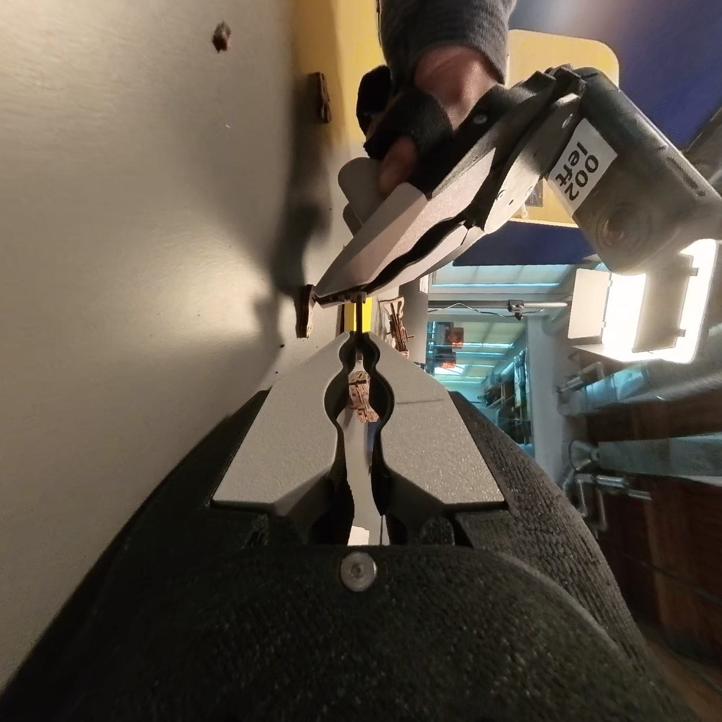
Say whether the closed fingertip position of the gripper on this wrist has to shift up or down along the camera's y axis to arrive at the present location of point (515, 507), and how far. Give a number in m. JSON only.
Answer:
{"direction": "down", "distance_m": 0.044}

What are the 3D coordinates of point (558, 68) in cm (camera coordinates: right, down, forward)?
(9.0, -13.3, 13.8)

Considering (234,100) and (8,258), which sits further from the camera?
(234,100)

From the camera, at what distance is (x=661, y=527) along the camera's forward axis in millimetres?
3126

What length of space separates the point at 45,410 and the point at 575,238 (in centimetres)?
250.3

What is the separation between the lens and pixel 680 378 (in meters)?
2.47

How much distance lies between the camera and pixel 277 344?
0.12m

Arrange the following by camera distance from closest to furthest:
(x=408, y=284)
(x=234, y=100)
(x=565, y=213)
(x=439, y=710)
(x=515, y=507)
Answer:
(x=439, y=710) → (x=515, y=507) → (x=234, y=100) → (x=565, y=213) → (x=408, y=284)

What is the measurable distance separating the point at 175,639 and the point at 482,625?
0.145 feet

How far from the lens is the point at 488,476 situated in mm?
70

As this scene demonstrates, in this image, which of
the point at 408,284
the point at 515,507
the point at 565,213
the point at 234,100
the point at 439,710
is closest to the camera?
the point at 439,710

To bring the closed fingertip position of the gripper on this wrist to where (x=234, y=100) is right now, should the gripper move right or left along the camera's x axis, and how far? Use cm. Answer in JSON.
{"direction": "left", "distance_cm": 3.8}

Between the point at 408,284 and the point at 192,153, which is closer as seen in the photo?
the point at 192,153

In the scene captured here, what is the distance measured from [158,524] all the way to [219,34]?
122mm

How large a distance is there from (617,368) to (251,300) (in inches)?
194.55

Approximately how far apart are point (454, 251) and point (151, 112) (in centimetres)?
16.5

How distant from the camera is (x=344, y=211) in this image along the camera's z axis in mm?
183

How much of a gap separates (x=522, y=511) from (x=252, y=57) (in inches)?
6.02

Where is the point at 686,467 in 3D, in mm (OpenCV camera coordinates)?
(2618, 856, 2440)

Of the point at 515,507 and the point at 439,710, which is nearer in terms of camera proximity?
the point at 439,710

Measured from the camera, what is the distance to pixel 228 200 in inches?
3.59

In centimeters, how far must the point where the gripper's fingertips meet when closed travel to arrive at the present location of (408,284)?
58.6

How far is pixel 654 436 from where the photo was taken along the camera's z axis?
3.36 meters

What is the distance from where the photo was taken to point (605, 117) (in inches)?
5.81

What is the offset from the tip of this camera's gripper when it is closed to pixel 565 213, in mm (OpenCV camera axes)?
(356, -244, 374)

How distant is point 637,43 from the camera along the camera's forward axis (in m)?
1.09

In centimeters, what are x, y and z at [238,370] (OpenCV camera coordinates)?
(-4.0, 0.3, 10.0)
